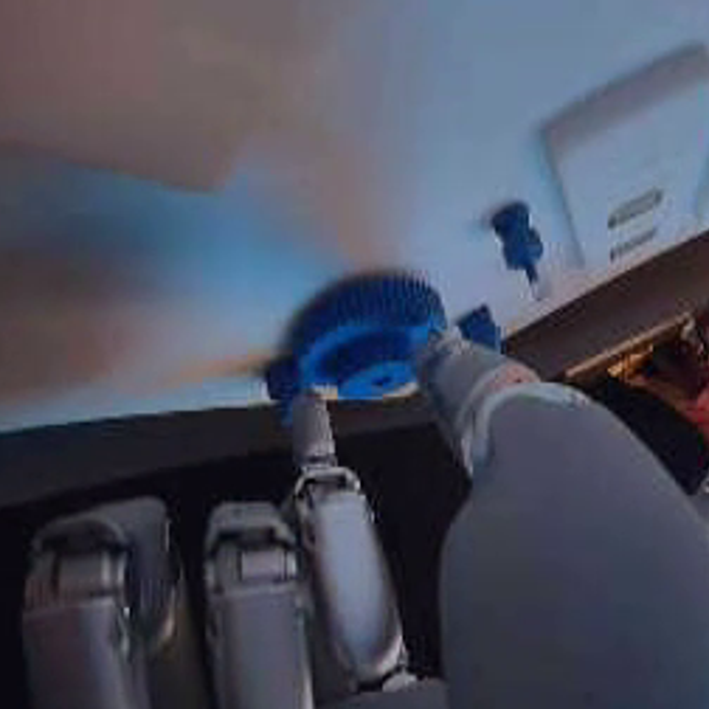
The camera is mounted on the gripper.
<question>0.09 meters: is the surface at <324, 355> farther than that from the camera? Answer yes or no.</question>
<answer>Yes.</answer>
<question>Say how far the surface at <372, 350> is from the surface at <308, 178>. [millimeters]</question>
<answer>69 millimeters.</answer>
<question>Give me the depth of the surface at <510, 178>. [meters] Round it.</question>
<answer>0.11 meters.</answer>
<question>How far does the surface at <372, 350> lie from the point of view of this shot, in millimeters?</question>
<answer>144 millimeters.</answer>
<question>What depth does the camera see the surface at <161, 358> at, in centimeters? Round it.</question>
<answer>12 centimeters.</answer>
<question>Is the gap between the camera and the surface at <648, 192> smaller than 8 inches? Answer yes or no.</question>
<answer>Yes.</answer>
